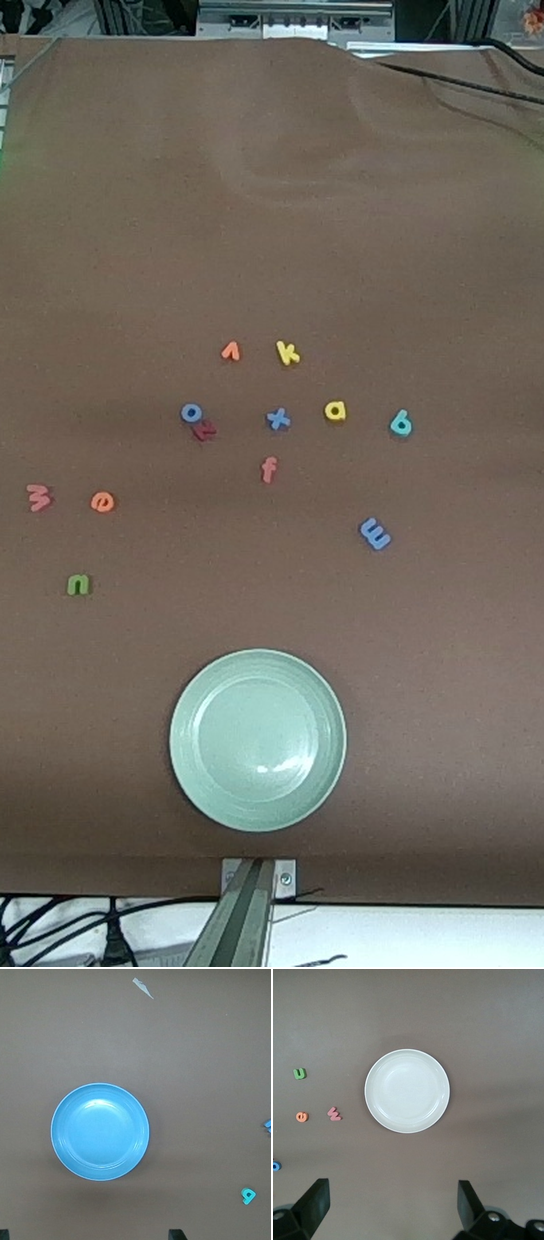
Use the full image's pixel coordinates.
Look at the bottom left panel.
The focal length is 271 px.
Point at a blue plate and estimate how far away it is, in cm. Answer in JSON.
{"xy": [99, 1132], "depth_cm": 56.2}
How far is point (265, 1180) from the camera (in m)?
0.57
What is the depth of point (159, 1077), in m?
0.55
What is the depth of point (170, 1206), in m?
0.58
